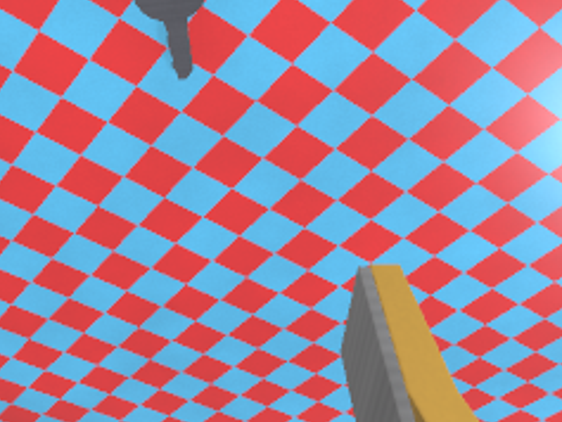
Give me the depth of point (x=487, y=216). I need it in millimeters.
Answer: About 255 millimeters
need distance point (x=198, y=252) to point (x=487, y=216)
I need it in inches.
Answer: About 3.9 inches
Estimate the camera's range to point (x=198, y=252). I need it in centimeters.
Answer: About 25.2 centimeters
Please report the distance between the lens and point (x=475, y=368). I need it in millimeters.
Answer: About 321 millimeters
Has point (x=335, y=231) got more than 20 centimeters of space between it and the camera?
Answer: Yes
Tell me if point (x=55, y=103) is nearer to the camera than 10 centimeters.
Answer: No
